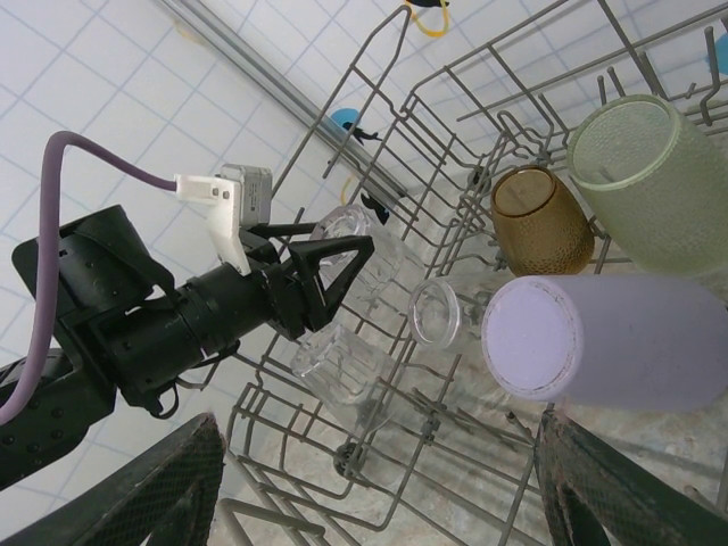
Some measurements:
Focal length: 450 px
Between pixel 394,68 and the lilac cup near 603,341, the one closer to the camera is the lilac cup near 603,341.
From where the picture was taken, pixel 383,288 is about 0.461 m away.
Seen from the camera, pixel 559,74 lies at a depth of 0.479 m.
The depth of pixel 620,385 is 0.210 m.
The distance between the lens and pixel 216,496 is 0.092 m.
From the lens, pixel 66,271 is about 0.272 m away.
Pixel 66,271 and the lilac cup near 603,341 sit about 0.304 m from each other.
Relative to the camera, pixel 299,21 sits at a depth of 0.597 m.
